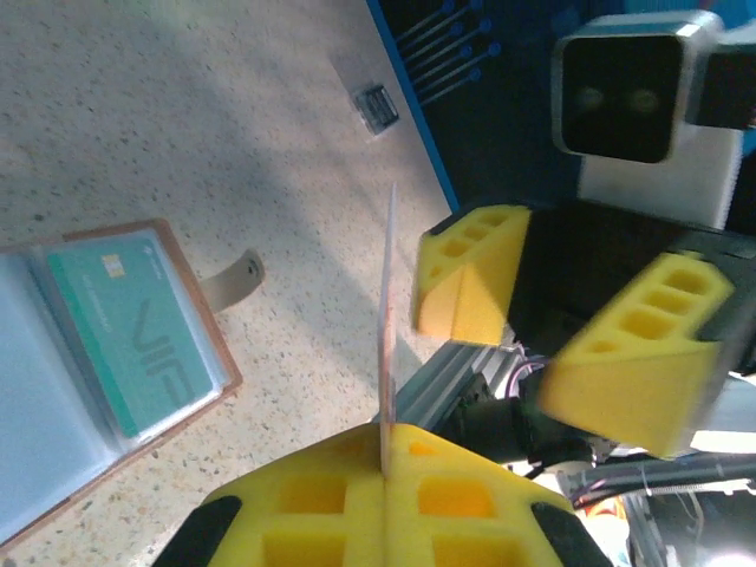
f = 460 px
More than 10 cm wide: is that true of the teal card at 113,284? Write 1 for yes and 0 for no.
0

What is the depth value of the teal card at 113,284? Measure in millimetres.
212 mm

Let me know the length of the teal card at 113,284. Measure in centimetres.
8.9 cm

